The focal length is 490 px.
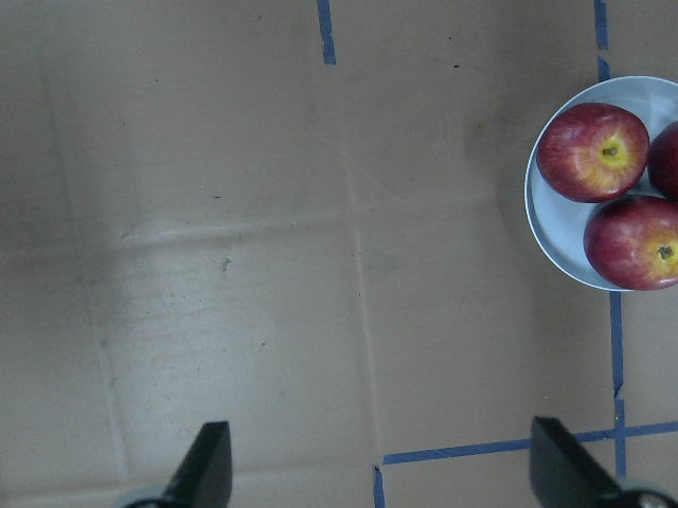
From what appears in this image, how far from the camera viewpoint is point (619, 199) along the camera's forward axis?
0.405 metres

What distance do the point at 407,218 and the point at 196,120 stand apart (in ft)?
0.677

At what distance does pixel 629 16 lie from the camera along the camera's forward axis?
422 millimetres

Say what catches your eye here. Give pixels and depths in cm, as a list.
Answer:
- plate (550, 228): 43.9 cm

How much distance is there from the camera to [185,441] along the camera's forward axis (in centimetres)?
46.9

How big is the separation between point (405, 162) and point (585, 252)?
6.93 inches

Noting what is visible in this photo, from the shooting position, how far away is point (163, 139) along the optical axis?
43.4 centimetres

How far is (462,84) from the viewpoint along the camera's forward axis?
0.429m

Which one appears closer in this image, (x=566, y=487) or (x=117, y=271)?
(x=566, y=487)

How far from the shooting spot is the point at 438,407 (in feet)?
1.528

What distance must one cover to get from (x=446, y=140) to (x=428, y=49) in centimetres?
8.0

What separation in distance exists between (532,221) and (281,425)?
0.299m

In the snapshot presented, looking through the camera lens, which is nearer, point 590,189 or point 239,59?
point 590,189

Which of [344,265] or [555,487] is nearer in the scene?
[555,487]

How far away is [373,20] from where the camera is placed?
1.383 ft

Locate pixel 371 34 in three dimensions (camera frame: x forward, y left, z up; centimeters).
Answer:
(42.3, -2.2, 18.7)

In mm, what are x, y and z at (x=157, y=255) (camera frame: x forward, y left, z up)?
(446, 172, -4)

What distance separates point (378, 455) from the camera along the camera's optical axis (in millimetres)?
472
